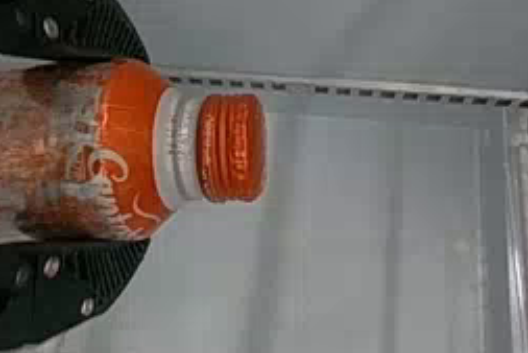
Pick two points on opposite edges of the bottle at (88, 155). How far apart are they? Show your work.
True size ~ 5.1 cm
Edge pixels: (86, 68), (91, 237)
Apparent size = sqrt((91 - 86)**2 + (237 - 68)**2) = 169 px
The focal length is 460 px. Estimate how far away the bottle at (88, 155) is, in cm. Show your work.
Depth = focal length * true size / apparent size = 460 * 5.1 / 169 = 13.9 cm
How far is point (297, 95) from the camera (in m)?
0.306
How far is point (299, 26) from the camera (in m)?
0.242
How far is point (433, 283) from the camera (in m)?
0.282
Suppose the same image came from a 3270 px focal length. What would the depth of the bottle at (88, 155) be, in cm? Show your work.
Depth = focal length * true size / apparent size = 3270 * 5.1 / 169 = 98.7 cm
